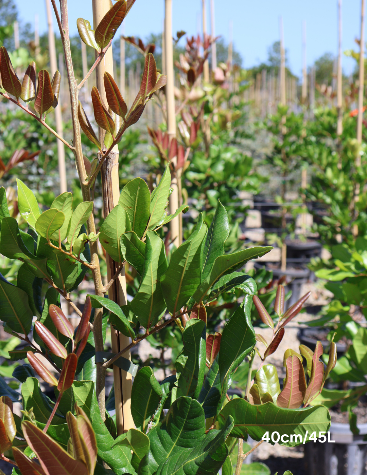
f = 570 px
Looking through the camera, the tall bamboo stake at pixel (282,64) is about 164 inches away.
Looking through the camera, the spot at (88,404) is about 27 inches away.
Looking through the camera, the bronze-tinted young leaf at pixel (293,384) is about 29 inches away.
Looking through the camera, the green leaf at pixel (274,421) is about 25 inches away.
Looking through the camera, the spot at (159,215) is about 28 inches away.
Looking through the camera, the spot at (39,175) is about 157 inches away.
Along the camera's viewing axis, the spot at (126,198) is 27 inches out.
Straight-line distance, the spot at (39,175) to the tall bamboo stake at pixel (282,64): 76 inches.
